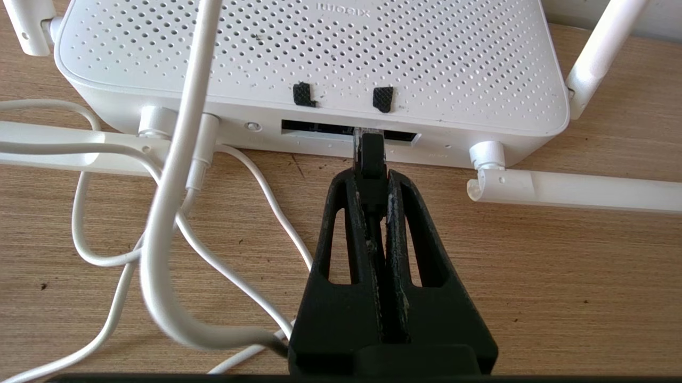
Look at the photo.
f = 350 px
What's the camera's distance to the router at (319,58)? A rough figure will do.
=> 6 inches
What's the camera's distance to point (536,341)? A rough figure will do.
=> 6 inches
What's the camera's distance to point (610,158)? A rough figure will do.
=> 7 inches
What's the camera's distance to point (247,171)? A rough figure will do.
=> 6 inches
